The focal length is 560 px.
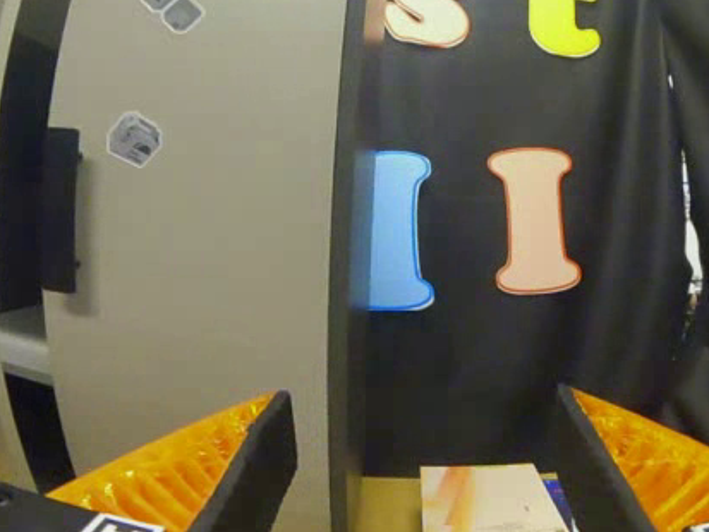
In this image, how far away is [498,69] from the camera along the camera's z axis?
3.133 feet

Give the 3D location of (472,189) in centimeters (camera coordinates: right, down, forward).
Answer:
(21.1, -15.2, 94.8)

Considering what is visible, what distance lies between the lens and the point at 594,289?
985 millimetres

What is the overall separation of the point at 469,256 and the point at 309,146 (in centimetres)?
60.3

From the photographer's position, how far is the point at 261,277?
0.422 metres

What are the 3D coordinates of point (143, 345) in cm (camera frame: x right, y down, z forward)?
(-17.2, 7.9, 42.2)

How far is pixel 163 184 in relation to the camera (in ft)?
1.315

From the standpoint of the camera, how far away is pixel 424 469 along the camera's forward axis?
0.794 meters

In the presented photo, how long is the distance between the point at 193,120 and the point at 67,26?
0.494ft

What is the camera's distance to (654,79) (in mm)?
951

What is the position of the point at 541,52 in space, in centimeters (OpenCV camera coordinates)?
(37.2, -47.7, 96.6)

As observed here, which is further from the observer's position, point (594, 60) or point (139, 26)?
point (594, 60)

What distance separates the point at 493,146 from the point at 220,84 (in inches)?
26.46

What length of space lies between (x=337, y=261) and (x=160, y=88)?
0.677 feet

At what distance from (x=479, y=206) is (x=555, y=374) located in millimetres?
406

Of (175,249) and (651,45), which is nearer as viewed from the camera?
(175,249)

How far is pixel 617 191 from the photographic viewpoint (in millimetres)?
972

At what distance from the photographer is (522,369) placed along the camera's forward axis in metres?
0.988

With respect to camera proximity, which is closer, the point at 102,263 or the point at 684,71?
the point at 102,263

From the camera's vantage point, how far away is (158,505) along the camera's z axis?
0.100 m

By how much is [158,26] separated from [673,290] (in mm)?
1018
